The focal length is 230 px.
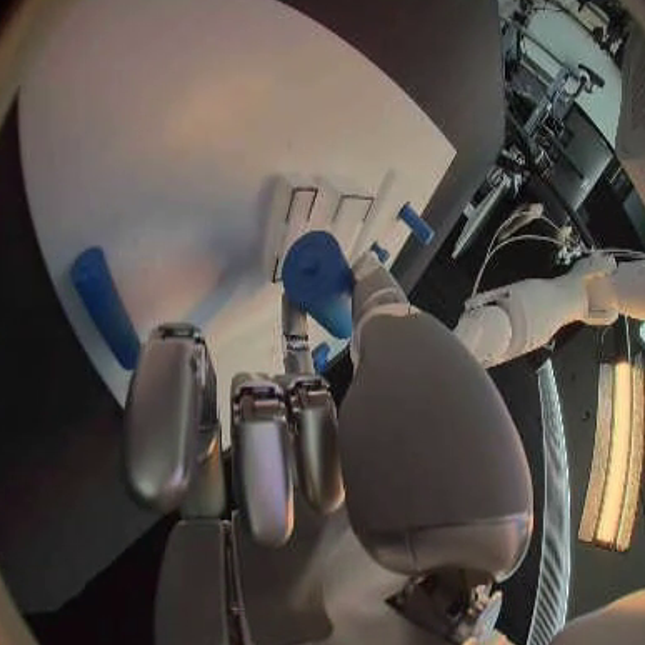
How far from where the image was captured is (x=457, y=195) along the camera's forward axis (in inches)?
15.97

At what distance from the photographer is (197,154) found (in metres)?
0.076

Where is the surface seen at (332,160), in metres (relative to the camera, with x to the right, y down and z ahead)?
(0.005, -0.082, 0.130)

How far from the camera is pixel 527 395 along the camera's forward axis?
169.5cm

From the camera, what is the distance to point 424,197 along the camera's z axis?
0.893 feet

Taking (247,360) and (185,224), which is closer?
(185,224)

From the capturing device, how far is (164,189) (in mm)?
75

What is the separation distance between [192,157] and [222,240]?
1.62 inches

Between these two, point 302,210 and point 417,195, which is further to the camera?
point 417,195

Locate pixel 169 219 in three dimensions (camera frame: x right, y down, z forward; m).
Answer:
(-0.068, -0.037, 0.084)

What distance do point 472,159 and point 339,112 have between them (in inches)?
14.56

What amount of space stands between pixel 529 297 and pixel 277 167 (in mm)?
448

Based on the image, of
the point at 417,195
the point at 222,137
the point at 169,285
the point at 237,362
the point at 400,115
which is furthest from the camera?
the point at 417,195

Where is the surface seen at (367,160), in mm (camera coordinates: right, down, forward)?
(31, -98, 151)

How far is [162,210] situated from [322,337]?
271mm

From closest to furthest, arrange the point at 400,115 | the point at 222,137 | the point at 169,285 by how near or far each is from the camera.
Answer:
the point at 222,137, the point at 169,285, the point at 400,115

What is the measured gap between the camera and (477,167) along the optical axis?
0.380m

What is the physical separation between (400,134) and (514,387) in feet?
7.882

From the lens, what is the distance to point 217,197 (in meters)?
0.096

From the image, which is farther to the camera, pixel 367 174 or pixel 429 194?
pixel 429 194

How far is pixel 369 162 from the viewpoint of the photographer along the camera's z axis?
154mm

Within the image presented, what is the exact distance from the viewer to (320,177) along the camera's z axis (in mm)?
132

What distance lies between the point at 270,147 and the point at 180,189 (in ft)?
0.147
